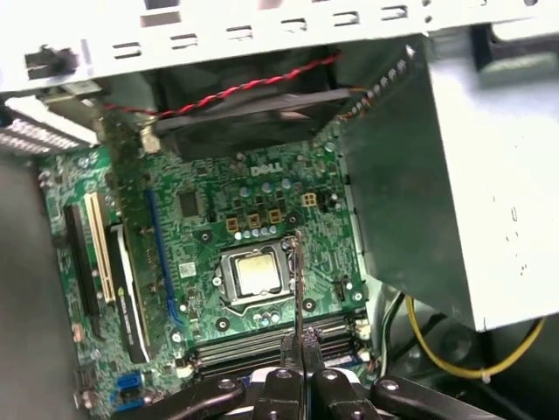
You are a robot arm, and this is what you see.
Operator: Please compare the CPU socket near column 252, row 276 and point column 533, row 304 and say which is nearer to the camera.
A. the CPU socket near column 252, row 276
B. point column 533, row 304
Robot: B
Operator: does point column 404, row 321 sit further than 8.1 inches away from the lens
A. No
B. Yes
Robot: B
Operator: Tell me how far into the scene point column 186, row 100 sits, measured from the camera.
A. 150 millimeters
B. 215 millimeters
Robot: A
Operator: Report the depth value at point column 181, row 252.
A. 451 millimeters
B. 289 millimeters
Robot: B
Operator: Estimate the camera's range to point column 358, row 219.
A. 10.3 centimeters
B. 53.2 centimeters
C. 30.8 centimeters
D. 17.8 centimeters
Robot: C
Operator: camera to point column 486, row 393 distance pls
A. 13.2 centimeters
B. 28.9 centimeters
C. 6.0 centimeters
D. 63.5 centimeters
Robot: B
